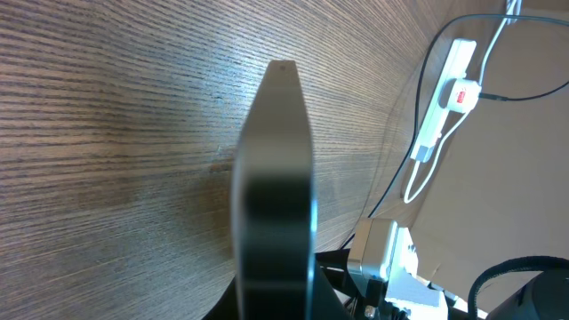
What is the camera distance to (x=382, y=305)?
0.17 m

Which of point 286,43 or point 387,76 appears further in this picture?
point 387,76

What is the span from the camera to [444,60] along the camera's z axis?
443 millimetres

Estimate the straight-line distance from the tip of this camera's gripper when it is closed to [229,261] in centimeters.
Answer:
13.4

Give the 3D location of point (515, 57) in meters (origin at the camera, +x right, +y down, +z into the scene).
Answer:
(0.562, -0.253, 0.698)

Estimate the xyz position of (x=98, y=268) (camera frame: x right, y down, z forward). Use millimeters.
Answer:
(-89, 51, 136)

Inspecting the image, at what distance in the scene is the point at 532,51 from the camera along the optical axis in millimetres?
676

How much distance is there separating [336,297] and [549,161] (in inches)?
34.15

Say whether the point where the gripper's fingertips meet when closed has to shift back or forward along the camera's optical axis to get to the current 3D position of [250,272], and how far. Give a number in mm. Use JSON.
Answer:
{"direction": "back", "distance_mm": 44}

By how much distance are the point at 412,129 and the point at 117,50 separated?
436mm

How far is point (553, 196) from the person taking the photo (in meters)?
0.68

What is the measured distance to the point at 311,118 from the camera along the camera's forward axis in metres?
0.23

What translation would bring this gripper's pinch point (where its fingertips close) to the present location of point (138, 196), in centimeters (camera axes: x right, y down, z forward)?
(-7.0, -1.7, 4.2)

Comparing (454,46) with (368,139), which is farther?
(454,46)

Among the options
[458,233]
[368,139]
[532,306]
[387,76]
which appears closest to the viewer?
[532,306]

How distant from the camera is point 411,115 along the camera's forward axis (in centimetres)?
41.7

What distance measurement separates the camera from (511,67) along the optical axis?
2.309ft

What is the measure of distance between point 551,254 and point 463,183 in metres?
0.24

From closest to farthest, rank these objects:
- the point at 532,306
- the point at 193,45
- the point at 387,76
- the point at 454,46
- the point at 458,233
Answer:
1. the point at 193,45
2. the point at 532,306
3. the point at 387,76
4. the point at 454,46
5. the point at 458,233

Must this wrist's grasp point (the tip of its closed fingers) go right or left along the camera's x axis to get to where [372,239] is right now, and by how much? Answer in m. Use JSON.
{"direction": "right", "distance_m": 0.055}

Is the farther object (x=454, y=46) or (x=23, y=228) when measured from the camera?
(x=454, y=46)

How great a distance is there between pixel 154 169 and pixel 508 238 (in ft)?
2.95

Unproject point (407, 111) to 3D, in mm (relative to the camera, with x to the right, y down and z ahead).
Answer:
(170, -69, 399)

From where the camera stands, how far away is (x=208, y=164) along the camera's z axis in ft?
0.54

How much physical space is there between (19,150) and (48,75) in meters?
0.03

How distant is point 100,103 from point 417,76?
1.210 ft

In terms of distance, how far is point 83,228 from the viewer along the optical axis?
12.4 centimetres
